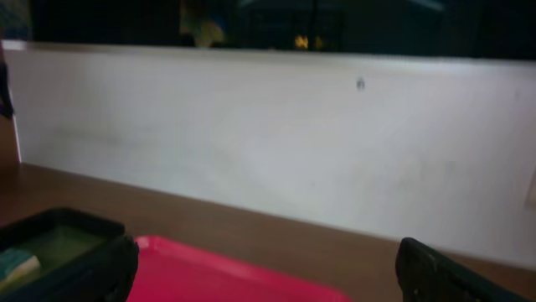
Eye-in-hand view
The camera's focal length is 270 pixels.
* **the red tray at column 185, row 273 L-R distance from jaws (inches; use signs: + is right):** -5
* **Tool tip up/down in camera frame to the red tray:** down
